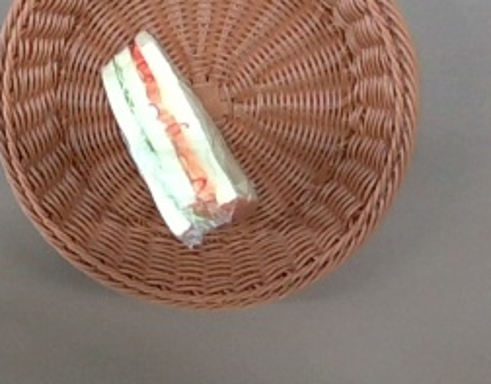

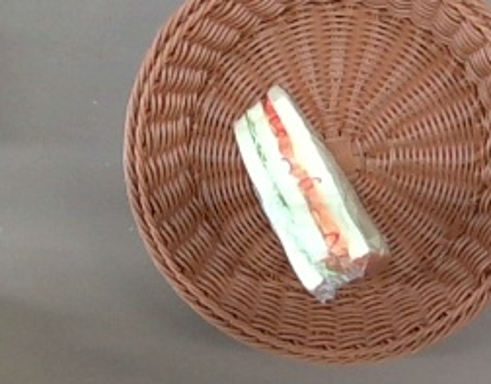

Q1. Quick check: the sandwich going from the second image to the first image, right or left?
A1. Left

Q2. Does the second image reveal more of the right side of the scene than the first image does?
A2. No

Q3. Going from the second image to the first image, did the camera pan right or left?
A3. Right

